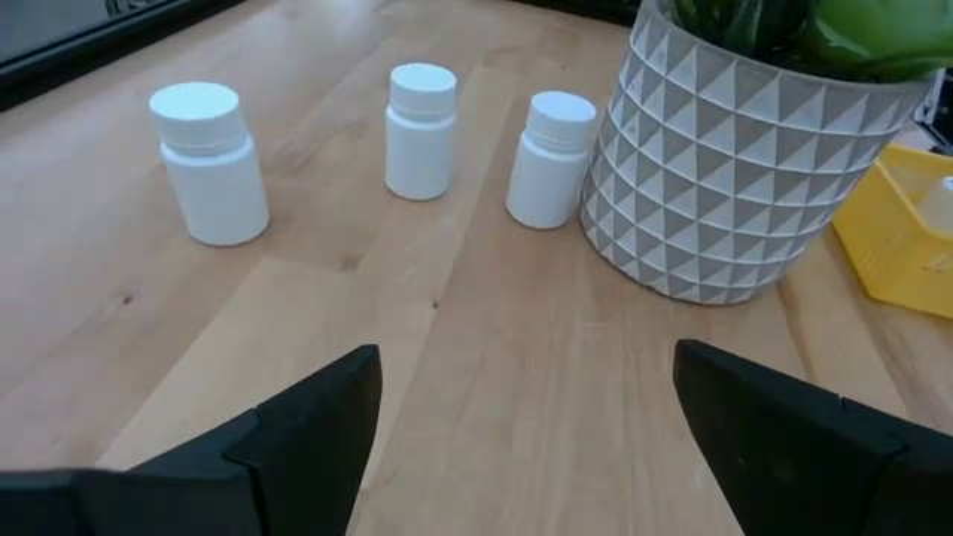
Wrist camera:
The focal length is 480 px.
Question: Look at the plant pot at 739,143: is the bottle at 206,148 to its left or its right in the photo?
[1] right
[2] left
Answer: 2

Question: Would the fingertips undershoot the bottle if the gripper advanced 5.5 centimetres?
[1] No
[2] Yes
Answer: 2

